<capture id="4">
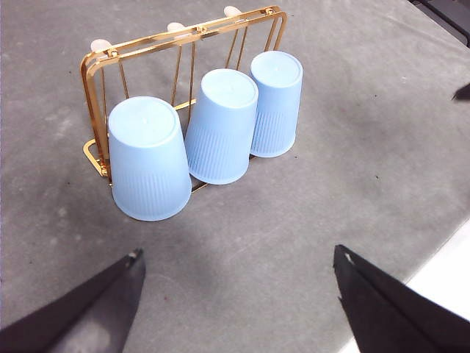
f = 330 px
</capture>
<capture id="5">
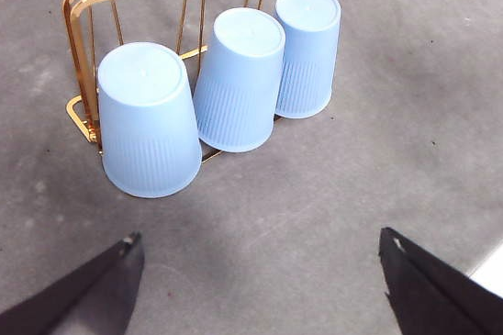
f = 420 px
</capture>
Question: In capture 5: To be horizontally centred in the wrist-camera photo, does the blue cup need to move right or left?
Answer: right

